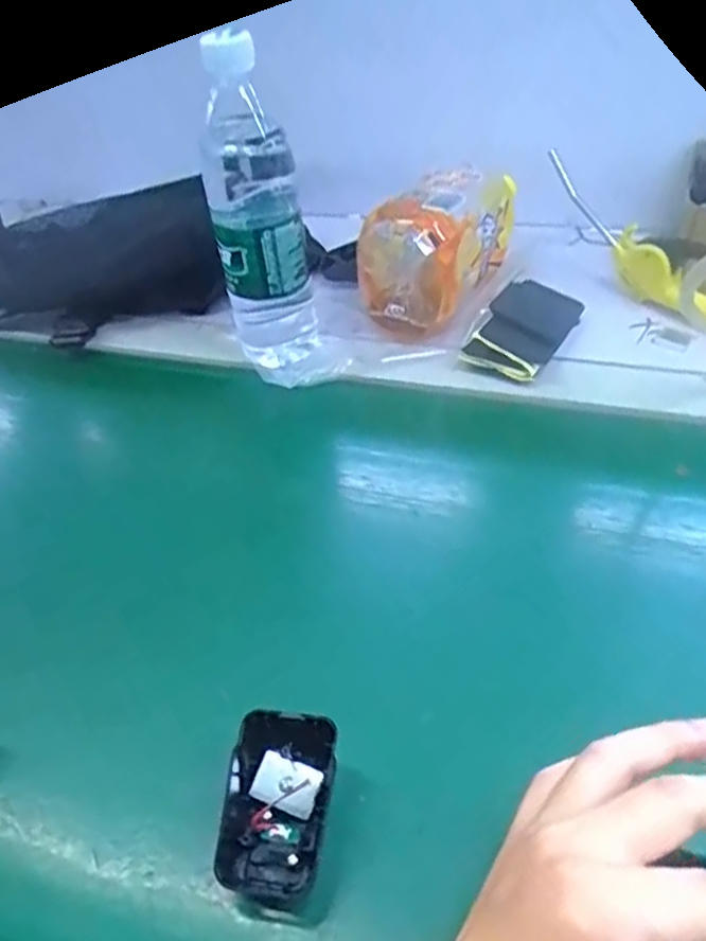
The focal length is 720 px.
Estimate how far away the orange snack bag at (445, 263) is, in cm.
60.2
